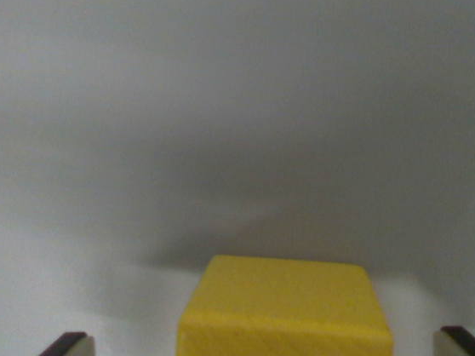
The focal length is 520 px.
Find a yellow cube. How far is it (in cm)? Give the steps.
Position in the image: (254, 307)
Endpoints: (188, 305), (378, 305)
Apparent size = 378 - 188 = 190 px
Real size ~ 4.8 cm
Depth = focal length * real size / apparent size = 520 * 4.8 / 190 = 13.1 cm
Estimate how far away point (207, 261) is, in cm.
15.9
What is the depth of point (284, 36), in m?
0.147
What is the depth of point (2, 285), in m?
0.162
